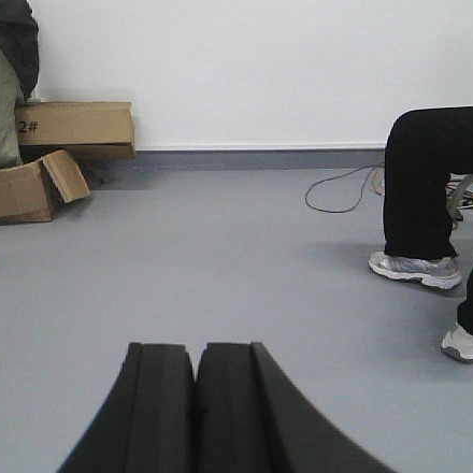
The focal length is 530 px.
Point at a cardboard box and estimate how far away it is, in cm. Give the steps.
Pixel: (91, 129)
Opposite edges: (75, 102), (75, 157)
Span in the image = 157 - 102 = 55 px
Physical span ≈ 25.4 cm
Depth = focal length * physical span / span in the image = 530 * 25.4 / 55 = 244.8 cm
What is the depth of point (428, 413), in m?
1.281
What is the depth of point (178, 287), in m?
1.754
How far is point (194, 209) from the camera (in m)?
2.281
